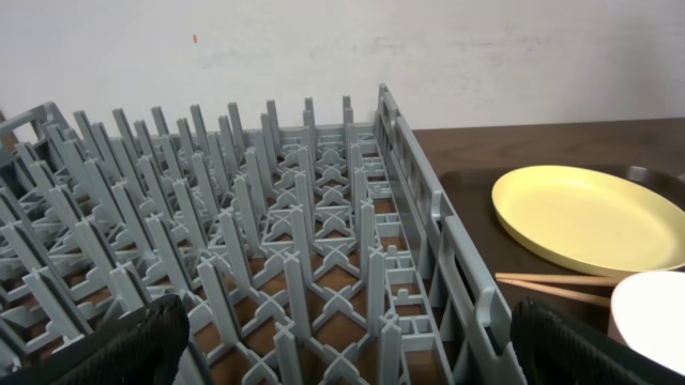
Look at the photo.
[request] Someone wants to drag the brown tray near x=467, y=183 to the yellow plate near x=585, y=218. Do they drag it right or left in the picture?
[reply] right
[request] When the brown tray near x=467, y=183 is moved to the dish rack near x=188, y=240, does it go right or left in the photo?
[reply] left
